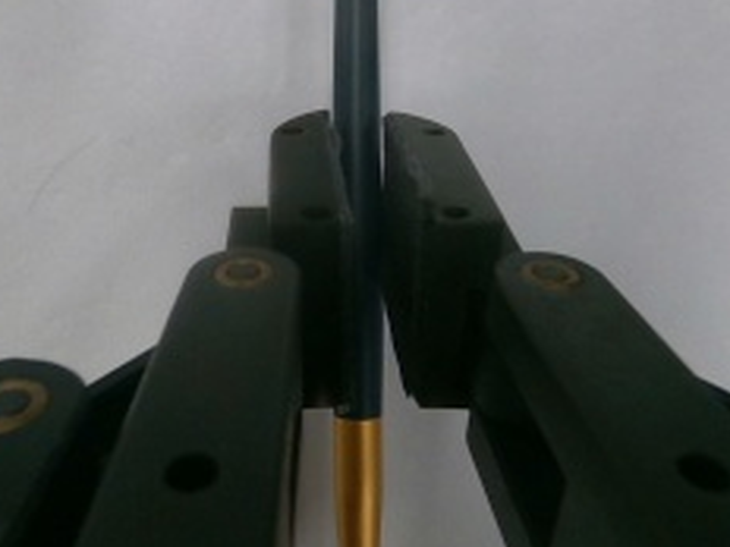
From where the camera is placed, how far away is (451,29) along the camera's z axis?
118 millimetres

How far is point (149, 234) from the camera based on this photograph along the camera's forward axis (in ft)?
0.37

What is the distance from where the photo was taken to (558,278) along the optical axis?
0.271 ft

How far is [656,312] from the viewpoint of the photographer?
12.4cm

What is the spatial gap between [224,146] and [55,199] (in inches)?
1.16

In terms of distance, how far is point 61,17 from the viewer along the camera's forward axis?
0.11 m

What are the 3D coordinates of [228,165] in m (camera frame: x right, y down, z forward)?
(-0.023, -0.018, 0.113)

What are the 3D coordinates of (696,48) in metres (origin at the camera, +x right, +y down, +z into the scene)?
(0.060, -0.041, 0.125)

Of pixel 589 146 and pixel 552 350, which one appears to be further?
pixel 589 146

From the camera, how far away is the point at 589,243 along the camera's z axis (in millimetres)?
122

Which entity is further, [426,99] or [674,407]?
[426,99]

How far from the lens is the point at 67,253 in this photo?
4.32 inches

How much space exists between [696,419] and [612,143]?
71 mm

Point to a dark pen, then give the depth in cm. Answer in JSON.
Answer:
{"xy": [357, 95], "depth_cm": 10.0}

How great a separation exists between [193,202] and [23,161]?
0.094ft

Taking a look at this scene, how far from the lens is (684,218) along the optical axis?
12.5cm

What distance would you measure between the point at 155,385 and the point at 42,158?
64 mm

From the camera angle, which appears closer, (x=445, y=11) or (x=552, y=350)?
(x=552, y=350)
